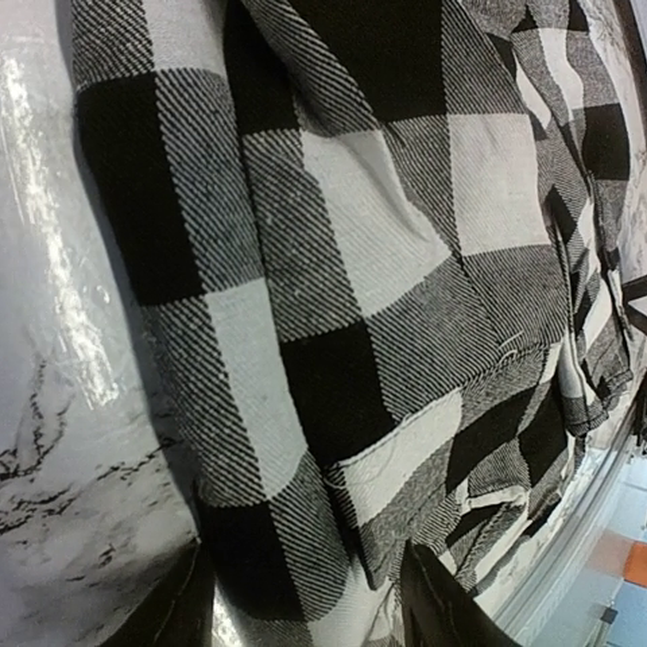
Vertically, in the gripper's view, how far is the cloth at (x=364, y=196) from the jaws' center line?
Answer:
Should be 0.076 m up.
Which direction, left or right, aligns the end effector with the cloth at (x=364, y=196)?
Answer:
Right, I think.
Please estimate how far the cloth at (x=364, y=196) lies ahead of the gripper tips along its pointing axis.
Answer:
It's 0.024 m.
